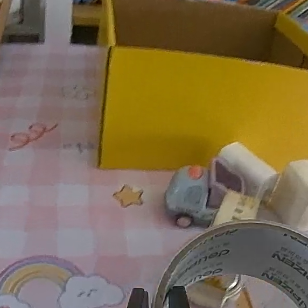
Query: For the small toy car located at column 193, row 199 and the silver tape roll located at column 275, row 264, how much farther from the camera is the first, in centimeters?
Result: Roughly 15.2cm.
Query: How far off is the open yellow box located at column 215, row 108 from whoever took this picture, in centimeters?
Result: 33.8cm or so.
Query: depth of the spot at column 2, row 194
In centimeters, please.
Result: I'd estimate 32.0cm.
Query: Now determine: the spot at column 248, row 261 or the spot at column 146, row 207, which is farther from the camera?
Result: Looks like the spot at column 146, row 207.
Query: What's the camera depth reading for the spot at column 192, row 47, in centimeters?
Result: Somewhere near 52.0cm.
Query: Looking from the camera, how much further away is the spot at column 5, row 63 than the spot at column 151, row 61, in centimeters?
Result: Depth difference is 21.0cm.
